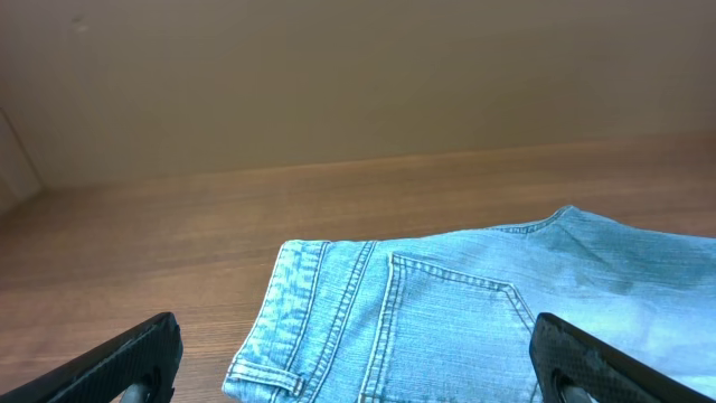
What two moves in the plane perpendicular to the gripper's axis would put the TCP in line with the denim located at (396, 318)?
Right by 0.031 m / down by 0.136 m.
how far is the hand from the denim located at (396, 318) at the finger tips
0.202 m.
